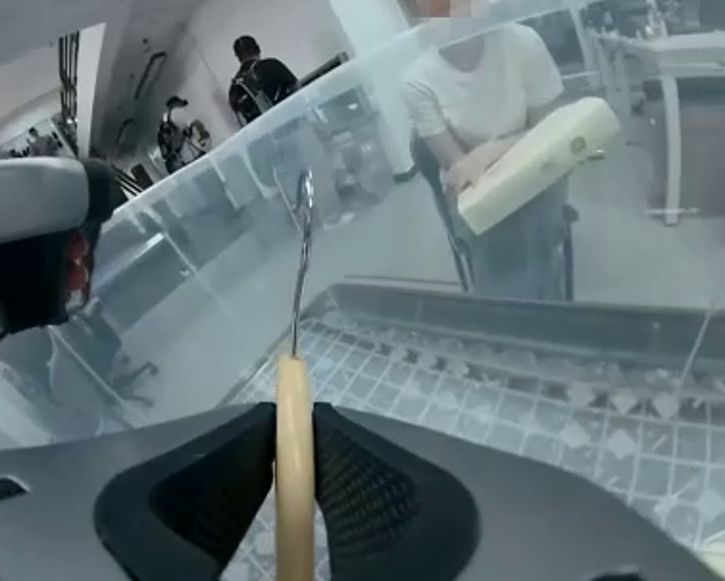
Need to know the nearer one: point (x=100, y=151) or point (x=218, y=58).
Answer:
point (x=218, y=58)
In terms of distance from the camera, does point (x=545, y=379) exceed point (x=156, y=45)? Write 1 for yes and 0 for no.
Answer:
0
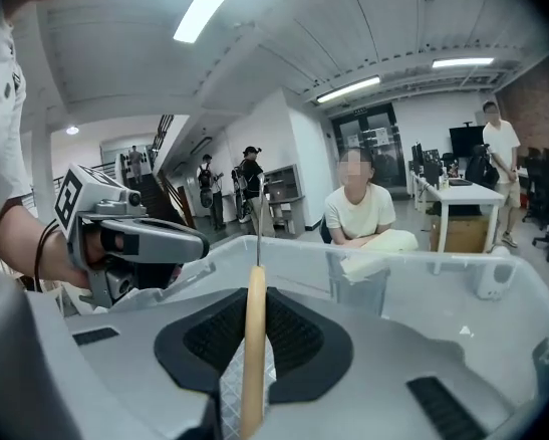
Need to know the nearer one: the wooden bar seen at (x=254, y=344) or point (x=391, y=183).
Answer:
the wooden bar seen at (x=254, y=344)
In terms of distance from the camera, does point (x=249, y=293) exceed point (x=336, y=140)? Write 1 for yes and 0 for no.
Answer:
0
